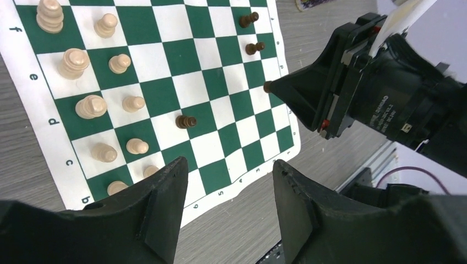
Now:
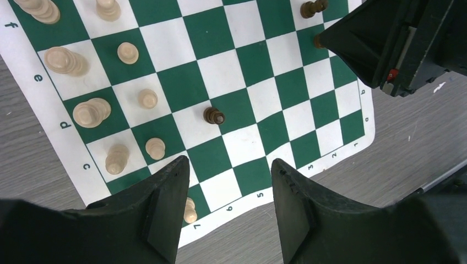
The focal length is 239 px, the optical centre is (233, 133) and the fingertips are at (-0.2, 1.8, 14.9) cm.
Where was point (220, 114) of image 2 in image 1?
[193, 118]
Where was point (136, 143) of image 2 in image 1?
[117, 143]
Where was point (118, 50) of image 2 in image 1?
[112, 61]
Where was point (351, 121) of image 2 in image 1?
[284, 134]
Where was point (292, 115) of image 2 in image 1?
[242, 126]
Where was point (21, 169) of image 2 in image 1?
[0, 163]
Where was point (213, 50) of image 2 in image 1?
[185, 70]
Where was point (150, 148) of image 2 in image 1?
[131, 147]
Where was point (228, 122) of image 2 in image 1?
[195, 128]
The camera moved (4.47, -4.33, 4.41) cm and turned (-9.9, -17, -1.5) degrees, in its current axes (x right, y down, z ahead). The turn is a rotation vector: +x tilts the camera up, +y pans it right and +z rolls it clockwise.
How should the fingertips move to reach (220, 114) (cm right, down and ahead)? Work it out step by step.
In image 1: (193, 118)
Lens distortion: small
Corrected for the turn = (193, 118) rotated by (9.9, 17, 1.5) degrees = (265, 75)
Parallax in x = 265 - 220 = 45 px
Pixels from centre = 265 - 233 = 32 px
Depth = (focal length * move right - pixels from centre * move ahead) / parallax = (239 * 4.47 - 32 * 4.41) / 45 = (1068.33 - 141.12) / 45 = 927.21 / 45 = 20.6 cm
Right of the camera = (x - centre x) * depth / focal length = (220 - 233) * 20.6 / 239 = -1.1 cm
Down from the camera = (y - centre y) * depth / focal length = (114 - 133) * 20.6 / 239 = -1.6 cm
From the fingertips = (right, down, depth) - fingertips = (-1.1, -1.6, 20.6) - (-0.2, 1.8, 14.9) = (-0.9, -3.4, 5.7) cm
Between the fingers? no
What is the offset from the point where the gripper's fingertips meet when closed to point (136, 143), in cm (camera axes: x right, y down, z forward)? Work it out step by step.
In image 1: (117, 143)
Lens distortion: small
Corrected for the turn = (117, 143) rotated by (9.9, 17, 1.5) degrees = (195, 100)
Parallax in x = 195 - 136 = 59 px
Pixels from centre = 195 - 233 = -38 px
Depth = (focal length * move right - pixels from centre * move ahead) / parallax = (239 * 4.47 - (-38) * 4.41) / 59 = (1068.33 - (-167.58)) / 59 = 1235.91 / 59 = 20.9 cm
Right of the camera = (x - centre x) * depth / focal length = (136 - 233) * 20.9 / 239 = -8.5 cm
Down from the camera = (y - centre y) * depth / focal length = (143 - 133) * 20.9 / 239 = 0.9 cm
From the fingertips = (right, down, depth) - fingertips = (-8.5, 0.9, 20.9) - (-0.2, 1.8, 14.9) = (-8.3, -0.9, 6.0) cm
Between the fingers? no
